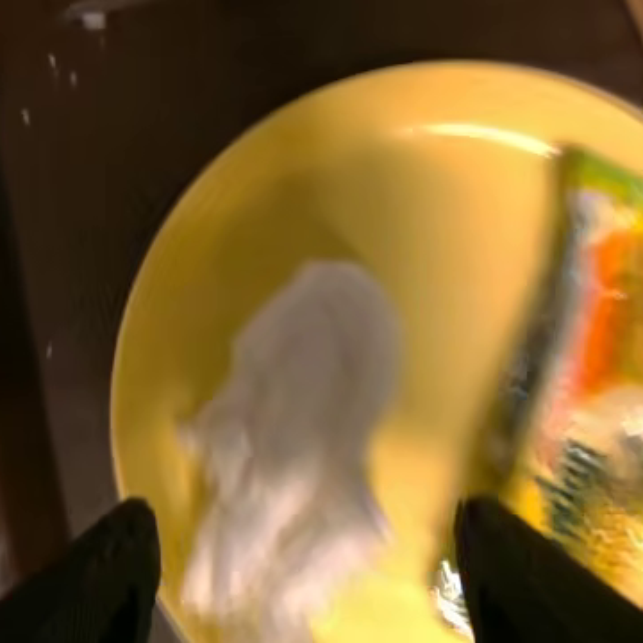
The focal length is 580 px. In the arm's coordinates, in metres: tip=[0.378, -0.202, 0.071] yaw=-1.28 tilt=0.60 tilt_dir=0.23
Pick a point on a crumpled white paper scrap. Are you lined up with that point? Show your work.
Crumpled white paper scrap: pixel (297, 429)
Where the gripper would land if it went straight down: (291, 490)
Gap right in the picture ≈ 0.001 m
Gap up in the picture ≈ 0.014 m
Picture right, in the arm's axes = (cos(yaw), sin(yaw)) = (cos(-1.28), sin(-1.28)) = (0.287, -0.958)
Picture up, in the arm's axes = (-sin(yaw), cos(yaw)) = (0.958, 0.287)
Move = gap right * picture right + gap up * picture up = 0.001 * (0.287, -0.958) + 0.014 * (0.958, 0.287) = (0.014, 0.003) m
Goal = tip + move = (0.378, -0.202) + (0.014, 0.003) = (0.392, -0.199) m
Length of the move = sqrt(0.014^2 + 0.003^2) = 0.014 m
Lined up (within 0.02 m)? 0.014 < 0.02, so yes
